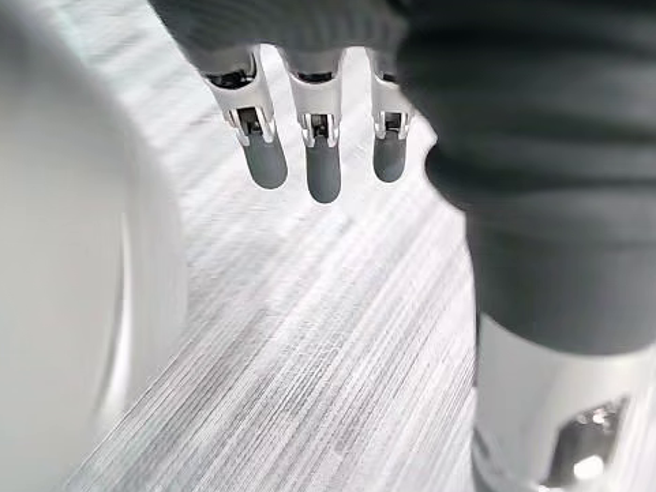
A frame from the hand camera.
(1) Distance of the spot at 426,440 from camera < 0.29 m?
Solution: Nope
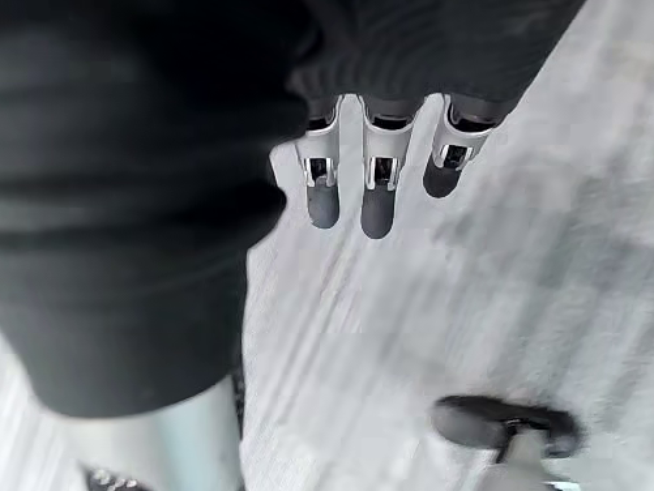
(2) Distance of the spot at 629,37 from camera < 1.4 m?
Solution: Yep
